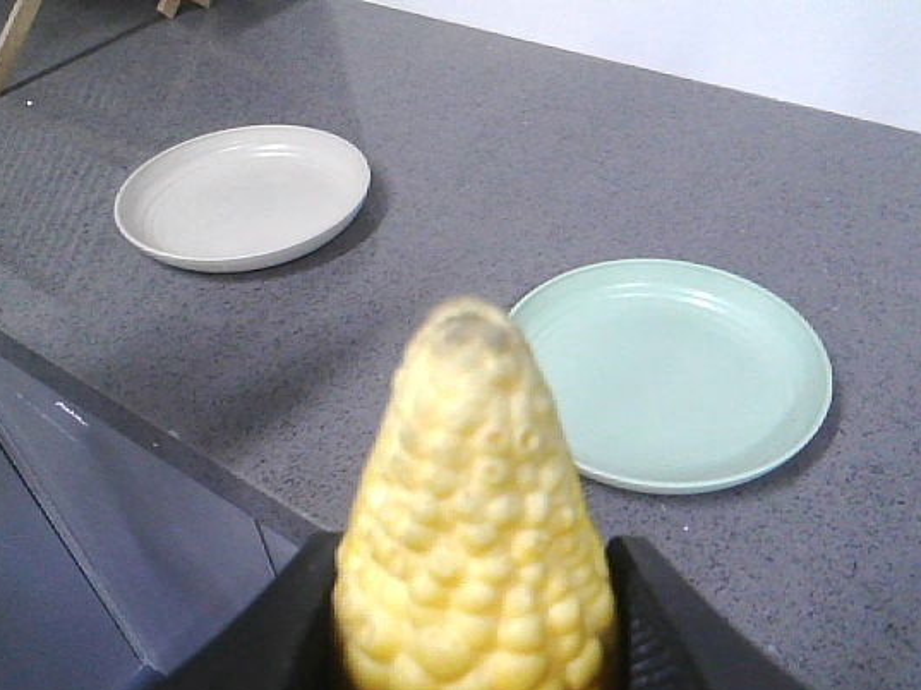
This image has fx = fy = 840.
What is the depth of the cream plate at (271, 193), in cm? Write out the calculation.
True span ≈ 19.8 cm
Edge pixels: (117, 222), (369, 176)
Apparent span = √((369 - 117)² + (222 - 176)²) = 256 px
Distance from the camera = focal length · true span / apparent span = 840 · 19.8 / 256 = 65.0 cm
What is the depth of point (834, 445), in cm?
49.3
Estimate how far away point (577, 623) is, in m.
0.10
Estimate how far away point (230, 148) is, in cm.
75.1
